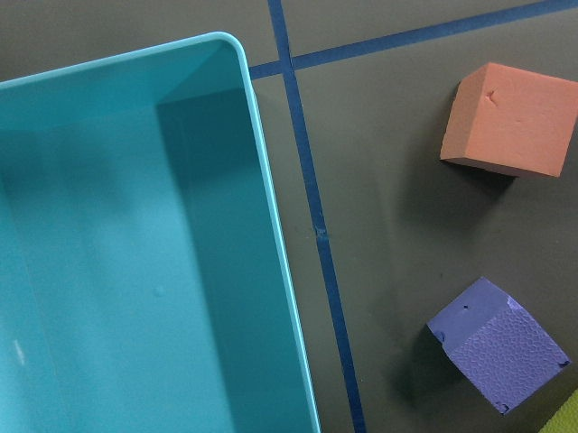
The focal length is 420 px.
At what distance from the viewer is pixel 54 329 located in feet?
1.193

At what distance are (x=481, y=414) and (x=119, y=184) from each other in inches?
14.10

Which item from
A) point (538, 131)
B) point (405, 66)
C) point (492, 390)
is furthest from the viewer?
point (405, 66)

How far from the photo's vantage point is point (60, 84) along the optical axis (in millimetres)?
248

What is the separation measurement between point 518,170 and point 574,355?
0.592 ft

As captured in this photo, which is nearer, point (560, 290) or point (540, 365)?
point (540, 365)

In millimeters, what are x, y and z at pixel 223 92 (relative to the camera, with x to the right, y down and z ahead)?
(-52, -99, 329)

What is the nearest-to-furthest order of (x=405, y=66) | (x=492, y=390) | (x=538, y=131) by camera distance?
(x=538, y=131), (x=492, y=390), (x=405, y=66)

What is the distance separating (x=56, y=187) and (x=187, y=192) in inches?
4.33

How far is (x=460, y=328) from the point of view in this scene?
0.306 metres

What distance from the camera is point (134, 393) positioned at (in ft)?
1.205

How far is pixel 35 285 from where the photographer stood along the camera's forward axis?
35.9 centimetres

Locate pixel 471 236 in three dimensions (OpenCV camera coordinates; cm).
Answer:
(14.5, 1.4, 33.4)

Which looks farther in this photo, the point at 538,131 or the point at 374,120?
the point at 374,120

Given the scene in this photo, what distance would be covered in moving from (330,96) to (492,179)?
142 millimetres

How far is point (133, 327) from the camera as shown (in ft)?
1.178

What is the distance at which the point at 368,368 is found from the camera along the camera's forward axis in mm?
354

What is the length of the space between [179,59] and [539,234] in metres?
0.295

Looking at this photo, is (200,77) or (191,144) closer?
(200,77)

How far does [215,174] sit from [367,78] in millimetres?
141

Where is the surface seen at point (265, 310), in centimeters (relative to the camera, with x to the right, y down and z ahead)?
(-2.0, 7.7, 35.1)

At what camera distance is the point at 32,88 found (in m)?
0.245

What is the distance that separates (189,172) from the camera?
0.340 meters
